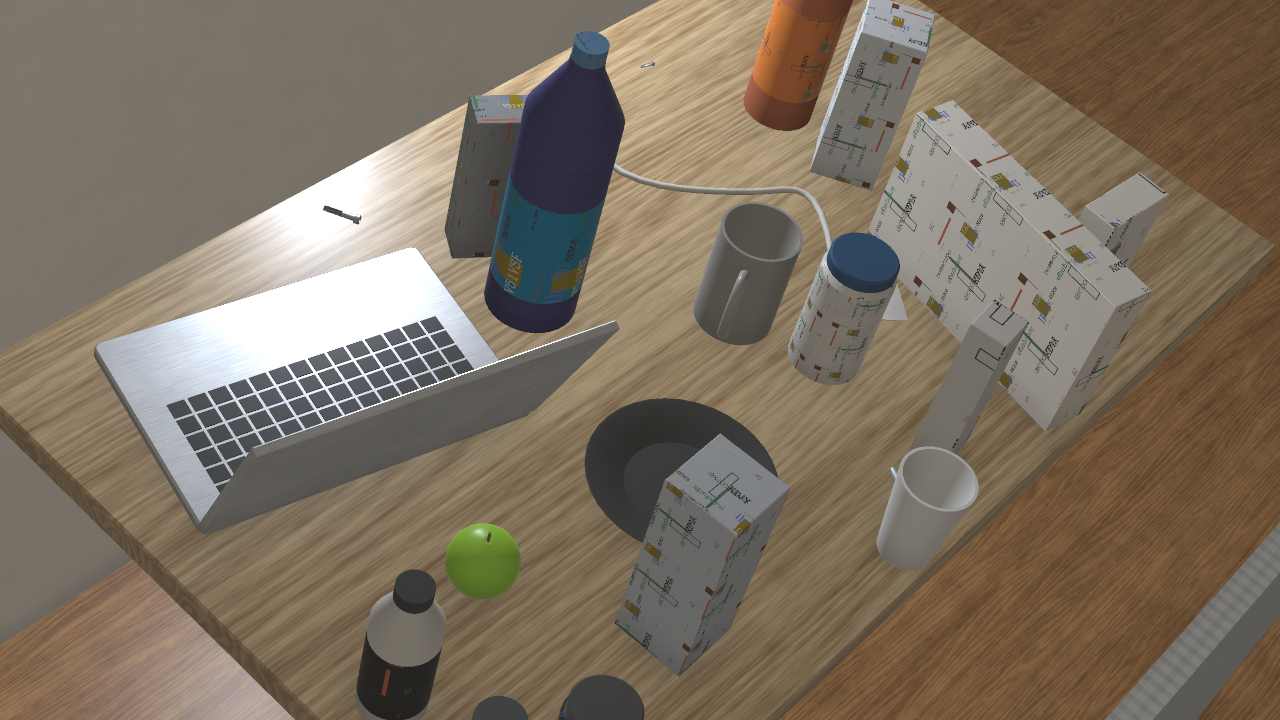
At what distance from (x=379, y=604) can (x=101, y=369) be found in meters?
0.40

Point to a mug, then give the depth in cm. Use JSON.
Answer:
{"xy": [743, 279], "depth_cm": 174.7}

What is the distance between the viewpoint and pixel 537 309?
5.779 ft

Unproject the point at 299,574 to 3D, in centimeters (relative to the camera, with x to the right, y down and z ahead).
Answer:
(-27.6, 17.4, 155.4)

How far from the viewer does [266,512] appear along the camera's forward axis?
158.5 cm

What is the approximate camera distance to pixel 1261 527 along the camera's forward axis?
8.942 ft

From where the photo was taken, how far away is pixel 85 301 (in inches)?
74.76

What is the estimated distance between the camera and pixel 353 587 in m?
1.56

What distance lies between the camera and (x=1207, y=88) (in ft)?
11.21

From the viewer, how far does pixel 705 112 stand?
6.729ft

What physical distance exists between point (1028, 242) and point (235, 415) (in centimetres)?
73.4

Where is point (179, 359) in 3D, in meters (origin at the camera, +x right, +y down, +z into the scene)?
(-0.399, 0.000, 1.661)

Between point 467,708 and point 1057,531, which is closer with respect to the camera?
point 467,708

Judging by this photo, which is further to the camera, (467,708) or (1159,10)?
(1159,10)

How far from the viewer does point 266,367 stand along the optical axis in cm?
167.5

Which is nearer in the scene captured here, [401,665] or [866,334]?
[401,665]

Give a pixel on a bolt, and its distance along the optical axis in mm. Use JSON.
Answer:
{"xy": [343, 214], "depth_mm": 1827}

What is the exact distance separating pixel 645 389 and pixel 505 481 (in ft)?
0.59

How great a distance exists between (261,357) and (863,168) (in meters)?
0.68
